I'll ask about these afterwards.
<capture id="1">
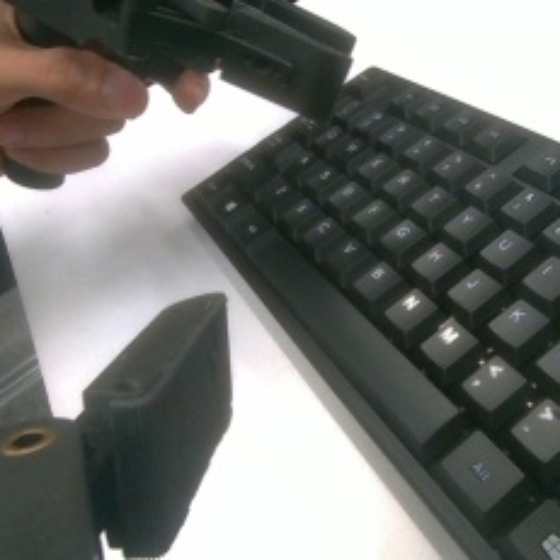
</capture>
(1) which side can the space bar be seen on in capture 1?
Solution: right
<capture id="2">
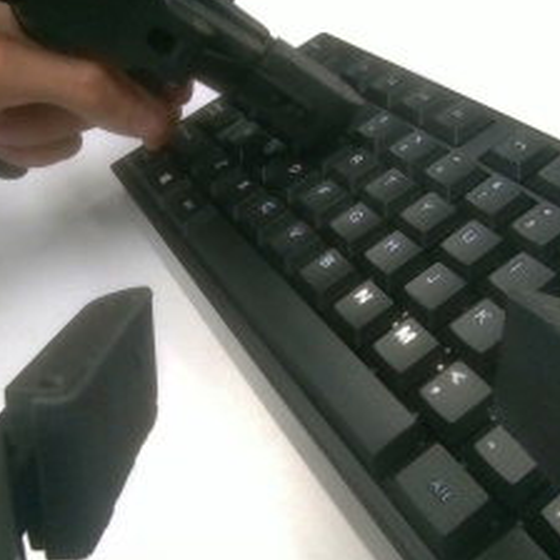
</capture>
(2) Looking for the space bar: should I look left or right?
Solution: right
